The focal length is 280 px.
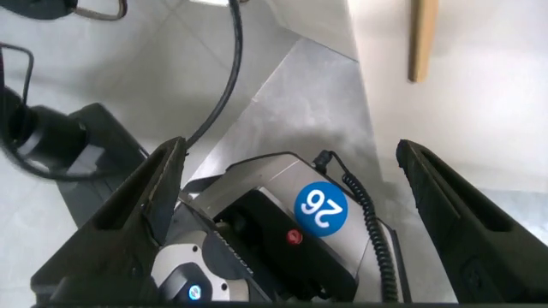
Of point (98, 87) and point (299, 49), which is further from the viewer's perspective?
point (299, 49)

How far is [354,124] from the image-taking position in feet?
2.46

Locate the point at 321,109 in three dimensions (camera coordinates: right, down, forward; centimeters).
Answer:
(13.6, -12.5, 80.0)

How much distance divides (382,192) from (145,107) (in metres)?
0.61

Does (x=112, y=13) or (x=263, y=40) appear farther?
(x=263, y=40)

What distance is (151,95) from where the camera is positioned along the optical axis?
67.1 cm

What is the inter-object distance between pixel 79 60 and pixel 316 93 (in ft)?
1.88

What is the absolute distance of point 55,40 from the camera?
0.49 m

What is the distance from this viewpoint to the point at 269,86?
89.3 cm

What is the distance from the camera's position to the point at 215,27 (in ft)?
2.24

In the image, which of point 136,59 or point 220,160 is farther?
point 220,160

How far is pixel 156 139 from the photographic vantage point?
752 millimetres

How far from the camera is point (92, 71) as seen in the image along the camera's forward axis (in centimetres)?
55.2

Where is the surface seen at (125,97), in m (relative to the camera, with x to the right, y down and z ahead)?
(-0.338, -0.128, 0.634)

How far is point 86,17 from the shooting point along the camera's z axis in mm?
496

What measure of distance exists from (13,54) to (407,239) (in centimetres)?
83.7

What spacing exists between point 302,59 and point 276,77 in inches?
3.79

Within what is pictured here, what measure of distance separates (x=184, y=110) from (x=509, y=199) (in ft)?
2.55

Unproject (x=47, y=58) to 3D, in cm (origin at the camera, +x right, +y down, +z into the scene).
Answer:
(-40.3, -17.0, 49.3)

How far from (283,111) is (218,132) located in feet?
0.71

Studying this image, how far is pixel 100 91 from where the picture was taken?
58.8 centimetres
